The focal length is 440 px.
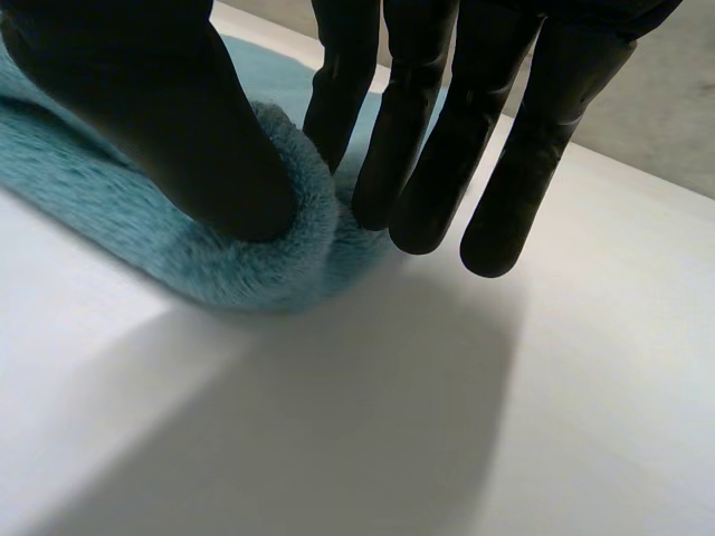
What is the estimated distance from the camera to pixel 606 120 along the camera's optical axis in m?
0.55

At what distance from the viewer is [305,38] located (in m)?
0.67

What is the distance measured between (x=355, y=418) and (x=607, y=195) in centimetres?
37.1

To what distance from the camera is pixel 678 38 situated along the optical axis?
0.49 meters

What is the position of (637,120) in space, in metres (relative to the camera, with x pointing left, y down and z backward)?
(-0.350, -0.178, -0.537)

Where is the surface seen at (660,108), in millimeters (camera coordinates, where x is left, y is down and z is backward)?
(-369, -187, -523)

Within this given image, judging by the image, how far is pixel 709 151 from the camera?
517 millimetres

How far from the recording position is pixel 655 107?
0.53 m

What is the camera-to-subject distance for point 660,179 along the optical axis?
531 millimetres

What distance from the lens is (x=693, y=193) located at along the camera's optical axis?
1.680 feet

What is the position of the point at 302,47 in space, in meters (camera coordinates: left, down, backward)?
(0.074, -0.313, -0.632)

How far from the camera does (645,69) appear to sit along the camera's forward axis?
516mm

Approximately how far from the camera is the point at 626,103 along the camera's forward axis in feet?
1.76

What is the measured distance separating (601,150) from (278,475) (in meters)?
0.58

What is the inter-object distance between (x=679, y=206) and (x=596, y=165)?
9.4 cm
